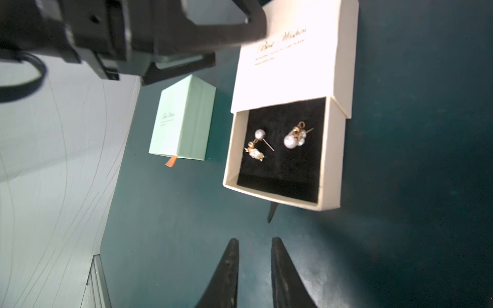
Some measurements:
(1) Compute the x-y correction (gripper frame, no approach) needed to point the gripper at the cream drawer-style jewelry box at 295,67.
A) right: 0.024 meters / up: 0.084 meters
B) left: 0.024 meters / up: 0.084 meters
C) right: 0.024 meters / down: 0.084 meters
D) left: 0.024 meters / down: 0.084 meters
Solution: A) right: 0.024 meters / up: 0.084 meters
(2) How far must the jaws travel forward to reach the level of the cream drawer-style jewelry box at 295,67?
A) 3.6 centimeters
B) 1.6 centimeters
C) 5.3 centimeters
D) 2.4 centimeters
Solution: C) 5.3 centimeters
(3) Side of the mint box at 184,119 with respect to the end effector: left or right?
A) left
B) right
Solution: A) left
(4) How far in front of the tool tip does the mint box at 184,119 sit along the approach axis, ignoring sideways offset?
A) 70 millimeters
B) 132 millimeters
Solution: B) 132 millimeters
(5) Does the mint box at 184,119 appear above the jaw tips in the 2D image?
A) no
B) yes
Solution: B) yes
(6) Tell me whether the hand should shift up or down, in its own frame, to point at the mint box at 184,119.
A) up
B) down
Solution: A) up
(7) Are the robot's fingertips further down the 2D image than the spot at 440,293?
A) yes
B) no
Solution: B) no
